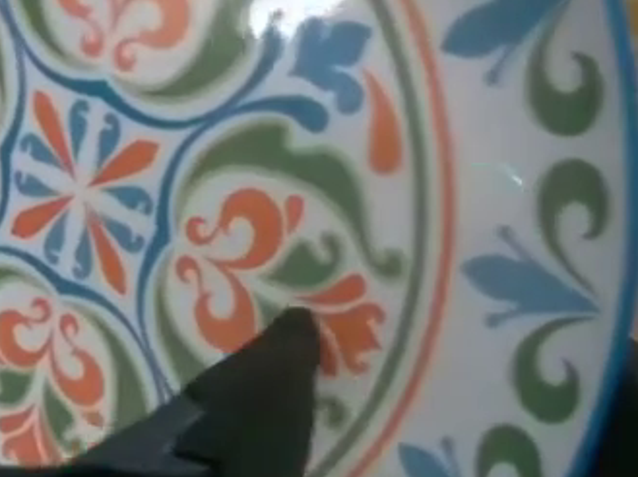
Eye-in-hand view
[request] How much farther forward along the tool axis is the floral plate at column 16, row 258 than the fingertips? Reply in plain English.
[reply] Roughly 1.4 cm ahead of the tips.
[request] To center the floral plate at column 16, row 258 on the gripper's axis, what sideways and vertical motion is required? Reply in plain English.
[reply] Move 8.2 cm left and 0.8 cm up.
